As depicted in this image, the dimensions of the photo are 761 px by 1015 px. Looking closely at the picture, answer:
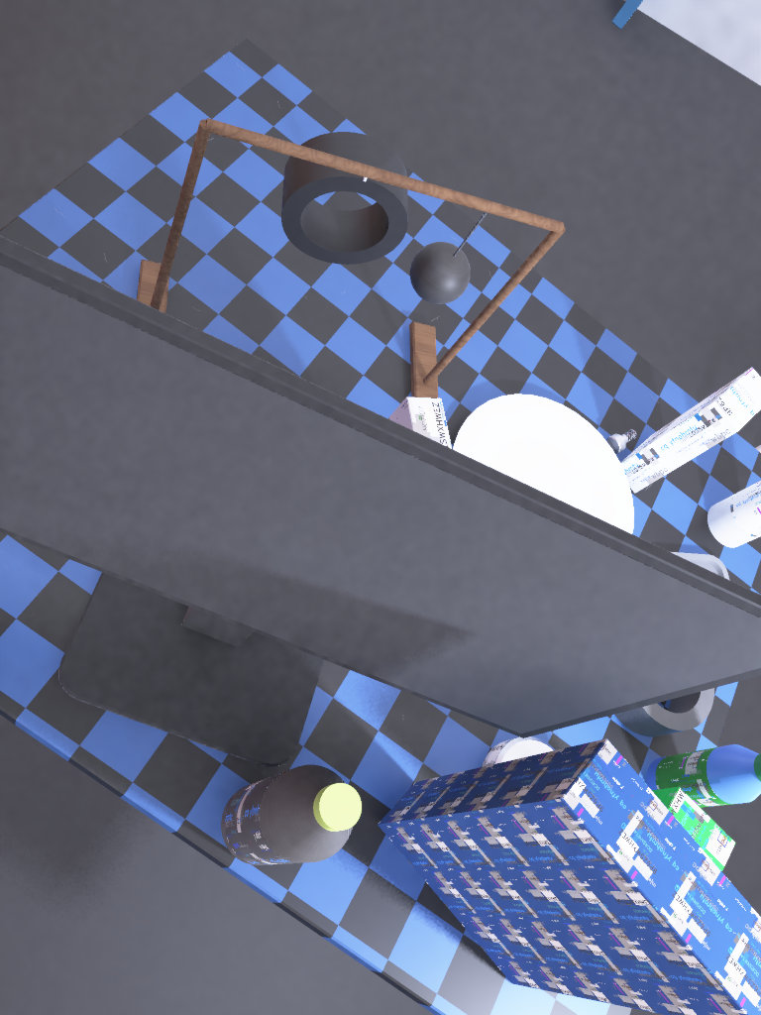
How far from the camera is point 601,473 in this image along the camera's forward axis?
104.6 centimetres

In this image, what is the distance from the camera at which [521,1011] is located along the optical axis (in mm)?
786

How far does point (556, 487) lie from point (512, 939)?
0.492 metres

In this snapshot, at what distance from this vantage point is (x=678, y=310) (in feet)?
8.259

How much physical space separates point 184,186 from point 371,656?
407 mm

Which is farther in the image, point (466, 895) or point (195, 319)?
point (195, 319)

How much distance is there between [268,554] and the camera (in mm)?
573

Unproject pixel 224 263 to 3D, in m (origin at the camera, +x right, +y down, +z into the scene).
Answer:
(-0.172, -0.270, 0.962)

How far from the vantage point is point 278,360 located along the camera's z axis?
94.2cm

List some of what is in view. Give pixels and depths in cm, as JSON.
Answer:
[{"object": "box", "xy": [695, 431], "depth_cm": 95.8}, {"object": "monitor", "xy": [313, 543], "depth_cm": 54.0}]

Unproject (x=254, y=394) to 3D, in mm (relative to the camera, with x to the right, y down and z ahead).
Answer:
(-60, -54, 414)

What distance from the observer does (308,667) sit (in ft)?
2.682

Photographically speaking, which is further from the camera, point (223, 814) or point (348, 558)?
point (223, 814)

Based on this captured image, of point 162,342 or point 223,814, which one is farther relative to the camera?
point 223,814

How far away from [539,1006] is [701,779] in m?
0.260

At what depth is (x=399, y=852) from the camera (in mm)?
796

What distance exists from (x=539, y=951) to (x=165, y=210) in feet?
2.678

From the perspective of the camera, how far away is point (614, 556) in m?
0.457
